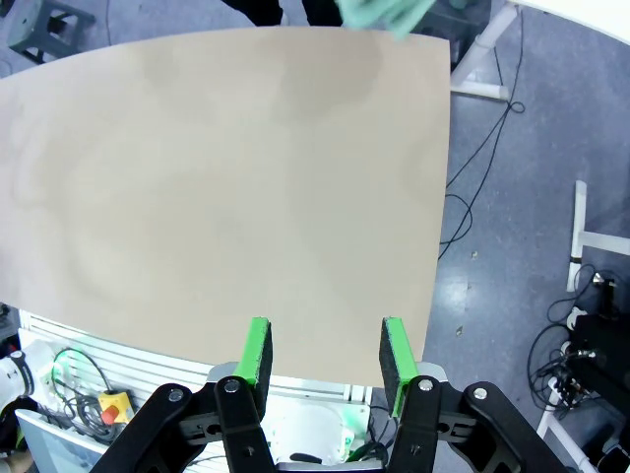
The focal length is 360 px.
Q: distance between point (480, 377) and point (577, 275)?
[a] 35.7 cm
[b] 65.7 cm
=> b
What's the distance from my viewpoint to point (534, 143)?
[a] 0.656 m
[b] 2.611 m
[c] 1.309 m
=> c
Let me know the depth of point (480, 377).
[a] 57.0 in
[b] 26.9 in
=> a
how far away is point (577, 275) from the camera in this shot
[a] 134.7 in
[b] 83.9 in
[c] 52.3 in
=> c
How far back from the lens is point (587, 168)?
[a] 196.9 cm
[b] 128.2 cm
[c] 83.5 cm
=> b
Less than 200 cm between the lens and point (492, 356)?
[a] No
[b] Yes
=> b
